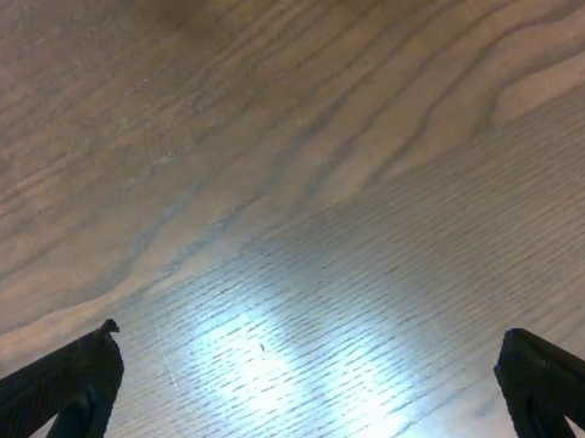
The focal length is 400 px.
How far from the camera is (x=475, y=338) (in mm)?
248

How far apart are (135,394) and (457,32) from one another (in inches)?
11.16

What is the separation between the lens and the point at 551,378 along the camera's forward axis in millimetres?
71

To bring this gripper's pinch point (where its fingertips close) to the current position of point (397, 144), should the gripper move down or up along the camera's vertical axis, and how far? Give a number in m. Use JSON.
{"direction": "up", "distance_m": 0.076}

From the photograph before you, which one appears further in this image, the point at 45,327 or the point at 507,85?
the point at 45,327

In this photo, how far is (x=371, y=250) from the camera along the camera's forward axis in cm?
23.1

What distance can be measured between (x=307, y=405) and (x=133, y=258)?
0.144 m

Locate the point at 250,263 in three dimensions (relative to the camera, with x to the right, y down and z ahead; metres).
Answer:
(-0.024, 0.026, 0.232)

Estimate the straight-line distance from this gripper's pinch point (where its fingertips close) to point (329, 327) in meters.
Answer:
0.153

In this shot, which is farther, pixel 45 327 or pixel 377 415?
pixel 377 415

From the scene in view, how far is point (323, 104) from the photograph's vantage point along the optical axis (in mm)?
211

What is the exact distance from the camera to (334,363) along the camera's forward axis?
9.81 inches

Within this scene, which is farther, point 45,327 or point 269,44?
point 45,327

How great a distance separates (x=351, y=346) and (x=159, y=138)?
16.7cm

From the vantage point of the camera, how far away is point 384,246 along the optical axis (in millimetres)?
231

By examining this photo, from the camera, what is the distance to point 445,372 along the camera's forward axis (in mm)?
253

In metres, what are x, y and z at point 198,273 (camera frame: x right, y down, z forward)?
(-0.055, 0.032, 0.232)

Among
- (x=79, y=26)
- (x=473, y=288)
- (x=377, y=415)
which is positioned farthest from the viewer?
(x=377, y=415)

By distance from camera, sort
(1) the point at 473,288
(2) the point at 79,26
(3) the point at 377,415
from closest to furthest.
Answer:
(2) the point at 79,26
(1) the point at 473,288
(3) the point at 377,415

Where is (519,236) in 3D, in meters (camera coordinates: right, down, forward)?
(0.136, 0.011, 0.231)

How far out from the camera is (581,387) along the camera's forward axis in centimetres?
6.5

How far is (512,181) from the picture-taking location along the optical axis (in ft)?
0.731

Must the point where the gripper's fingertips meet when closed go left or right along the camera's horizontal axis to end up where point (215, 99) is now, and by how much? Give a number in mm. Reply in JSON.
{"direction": "left", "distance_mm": 44}

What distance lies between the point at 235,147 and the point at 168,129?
1.44 inches

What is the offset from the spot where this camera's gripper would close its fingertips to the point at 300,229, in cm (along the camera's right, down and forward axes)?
(0.2, -2.9, 13.2)

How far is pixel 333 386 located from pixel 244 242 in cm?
11.1

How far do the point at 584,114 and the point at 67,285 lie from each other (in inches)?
12.23
